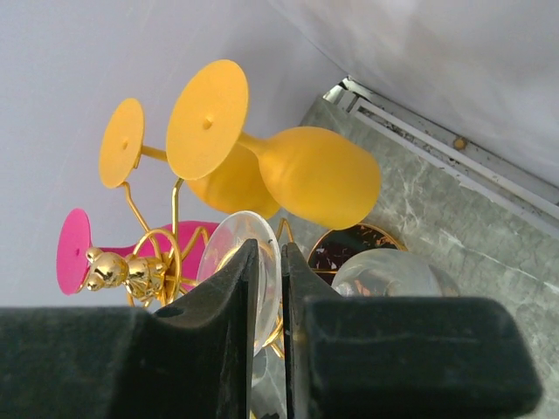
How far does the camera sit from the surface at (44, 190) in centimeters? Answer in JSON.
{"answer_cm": 39.8}

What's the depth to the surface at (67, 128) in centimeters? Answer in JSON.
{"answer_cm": 37.2}

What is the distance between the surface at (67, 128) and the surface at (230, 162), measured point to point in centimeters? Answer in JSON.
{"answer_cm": 19.9}

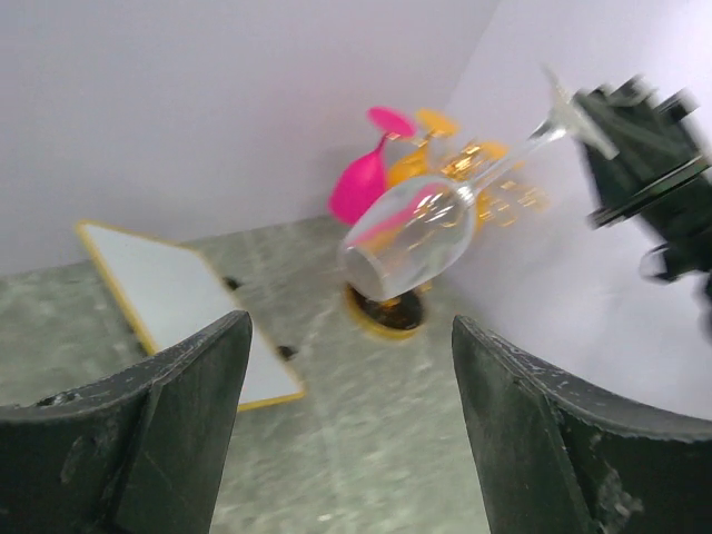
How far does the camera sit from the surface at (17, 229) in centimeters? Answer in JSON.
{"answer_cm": 55.0}

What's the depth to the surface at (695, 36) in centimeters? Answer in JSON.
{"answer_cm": 57.0}

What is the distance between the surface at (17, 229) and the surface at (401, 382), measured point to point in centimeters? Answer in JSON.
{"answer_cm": 56.9}

